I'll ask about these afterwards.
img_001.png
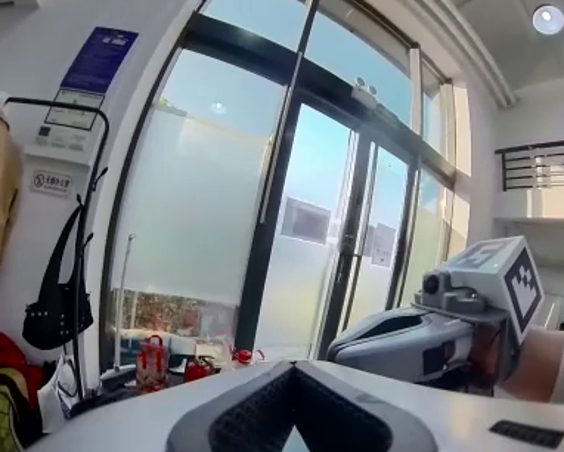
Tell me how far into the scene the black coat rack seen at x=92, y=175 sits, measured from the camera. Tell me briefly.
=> Its depth is about 0.81 m.
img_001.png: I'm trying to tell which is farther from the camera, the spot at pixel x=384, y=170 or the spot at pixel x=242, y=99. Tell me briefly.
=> The farther one is the spot at pixel x=384, y=170.
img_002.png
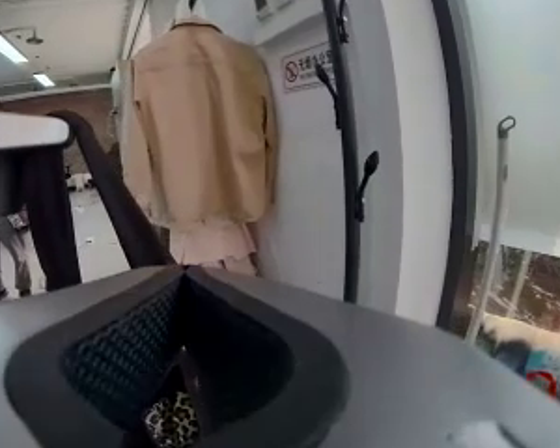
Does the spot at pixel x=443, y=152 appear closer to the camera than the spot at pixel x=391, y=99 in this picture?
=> No.
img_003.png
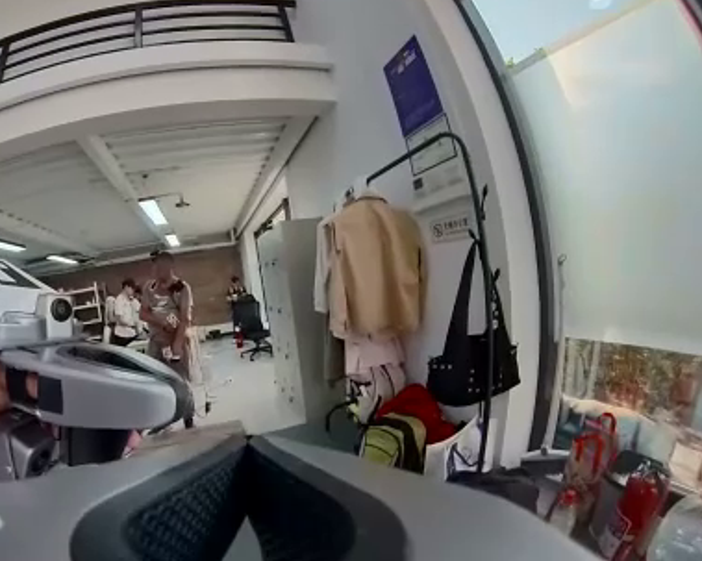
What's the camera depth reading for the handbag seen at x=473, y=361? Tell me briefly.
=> Looks like 1.05 m.
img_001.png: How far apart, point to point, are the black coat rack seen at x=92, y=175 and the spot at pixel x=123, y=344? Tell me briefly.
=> Around 1.20 m, point to point.
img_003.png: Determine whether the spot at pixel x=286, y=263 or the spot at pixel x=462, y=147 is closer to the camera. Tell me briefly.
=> Should be the spot at pixel x=462, y=147.
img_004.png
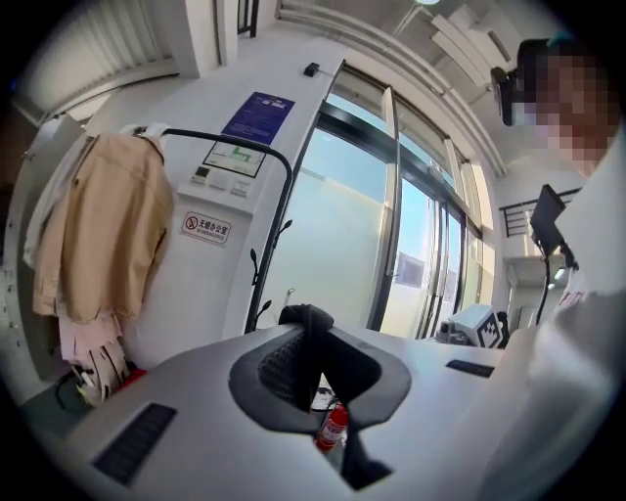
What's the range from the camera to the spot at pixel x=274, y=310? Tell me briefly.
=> Roughly 1.00 m from the viewpoint.
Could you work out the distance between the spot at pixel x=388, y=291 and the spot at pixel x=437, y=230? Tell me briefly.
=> 1.07 m
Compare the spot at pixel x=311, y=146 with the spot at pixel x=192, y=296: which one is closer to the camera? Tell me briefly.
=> That's the spot at pixel x=192, y=296.
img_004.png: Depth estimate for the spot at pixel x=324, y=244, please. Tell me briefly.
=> Looks like 1.14 m.
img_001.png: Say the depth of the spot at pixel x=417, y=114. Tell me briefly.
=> It's roughly 2.48 m from the lens.
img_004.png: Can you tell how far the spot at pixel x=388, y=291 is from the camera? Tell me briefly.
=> About 1.21 m.
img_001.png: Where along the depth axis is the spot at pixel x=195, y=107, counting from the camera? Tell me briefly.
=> It's roughly 1.54 m from the lens.
